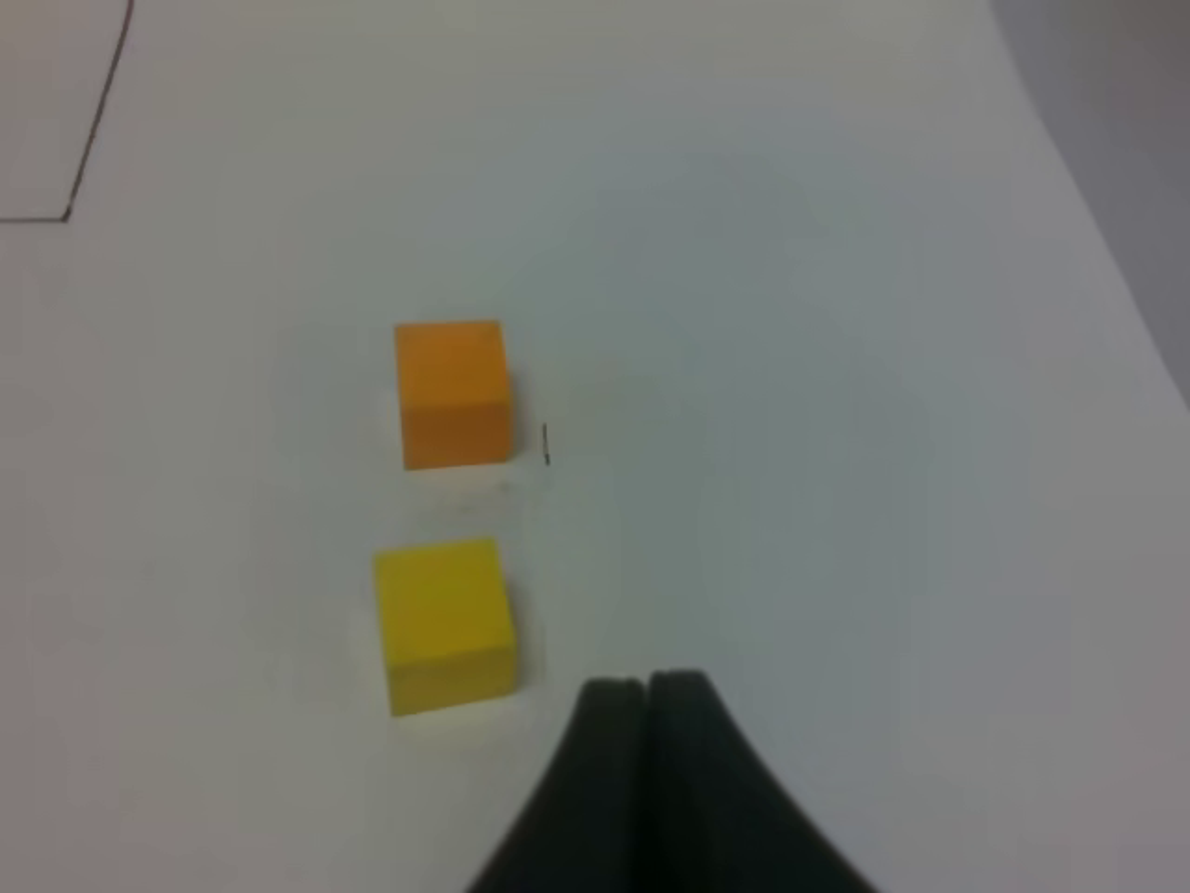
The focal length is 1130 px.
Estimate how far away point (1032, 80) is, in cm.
67.1
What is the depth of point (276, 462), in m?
0.441
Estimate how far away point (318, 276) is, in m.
0.506
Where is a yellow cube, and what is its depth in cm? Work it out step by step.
Location: (443, 624)
Opposite edges: (437, 545), (457, 706)
Apparent size = √((457 − 437)² + (706 − 545)²) = 162 px
Physical size ≈ 5.5 cm
Depth = focal length × physical size / apparent size = 1130 × 5.5 / 162 = 38.4 cm
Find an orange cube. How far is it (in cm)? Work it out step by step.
Location: (452, 391)
Opposite edges: (451, 325), (460, 466)
Apparent size = √((460 − 451)² + (466 − 325)²) = 141 px
Physical size ≈ 5.5 cm
Depth = focal length × physical size / apparent size = 1130 × 5.5 / 141 = 44.1 cm
